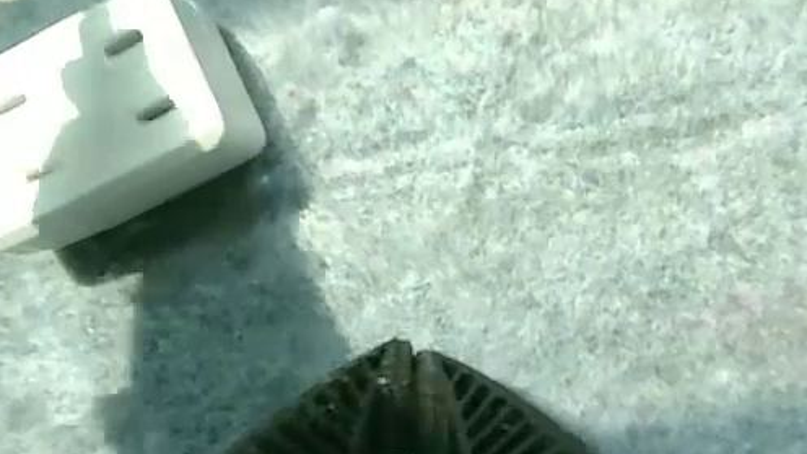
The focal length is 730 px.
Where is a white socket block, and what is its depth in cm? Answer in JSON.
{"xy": [91, 127], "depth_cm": 12.1}
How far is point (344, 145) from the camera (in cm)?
13.7
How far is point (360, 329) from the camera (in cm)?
13.6
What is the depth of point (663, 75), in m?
0.134
